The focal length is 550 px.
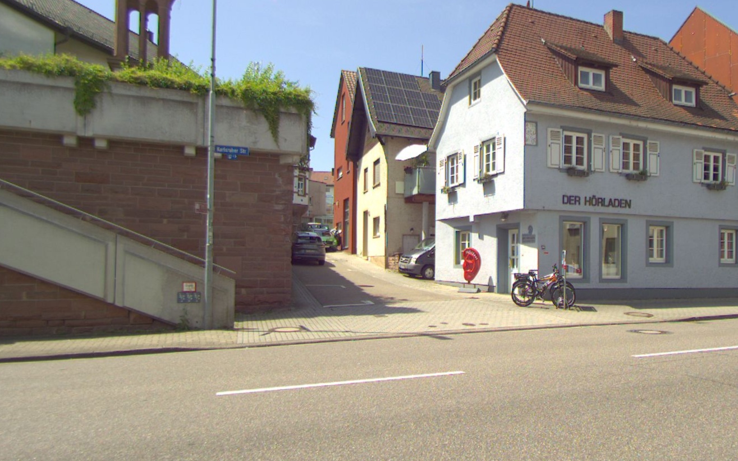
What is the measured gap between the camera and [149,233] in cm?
1377

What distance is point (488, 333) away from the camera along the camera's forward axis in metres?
10.6

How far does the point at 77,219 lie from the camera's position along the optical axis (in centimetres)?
1332

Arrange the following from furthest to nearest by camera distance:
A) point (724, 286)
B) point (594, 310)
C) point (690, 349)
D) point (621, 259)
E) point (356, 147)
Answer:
point (356, 147) > point (724, 286) > point (621, 259) > point (594, 310) > point (690, 349)

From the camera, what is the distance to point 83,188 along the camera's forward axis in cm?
1335

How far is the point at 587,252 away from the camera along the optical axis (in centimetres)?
1736

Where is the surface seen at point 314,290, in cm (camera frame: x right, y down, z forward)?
(-176, 186, 1809)

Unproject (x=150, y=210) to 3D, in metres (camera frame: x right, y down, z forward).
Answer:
(-5.24, -0.46, 13.81)

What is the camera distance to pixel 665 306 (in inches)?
593

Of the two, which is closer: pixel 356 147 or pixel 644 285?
pixel 644 285

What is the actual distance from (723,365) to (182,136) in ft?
39.4

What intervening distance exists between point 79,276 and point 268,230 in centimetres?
493

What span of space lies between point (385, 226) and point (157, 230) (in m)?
15.9

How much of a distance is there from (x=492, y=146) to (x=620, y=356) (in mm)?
11230

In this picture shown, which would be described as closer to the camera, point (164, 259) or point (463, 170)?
point (164, 259)

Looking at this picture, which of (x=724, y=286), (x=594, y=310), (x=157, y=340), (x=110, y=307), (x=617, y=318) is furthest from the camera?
(x=724, y=286)

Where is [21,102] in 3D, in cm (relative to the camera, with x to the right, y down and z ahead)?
(-749, -265, 1267)

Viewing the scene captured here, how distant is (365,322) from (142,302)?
4.40 m

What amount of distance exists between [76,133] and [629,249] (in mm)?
16272

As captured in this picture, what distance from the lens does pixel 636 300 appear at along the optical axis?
16.2m

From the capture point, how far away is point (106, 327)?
10899 millimetres

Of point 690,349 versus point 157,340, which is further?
point 157,340

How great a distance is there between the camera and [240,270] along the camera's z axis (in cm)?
1446
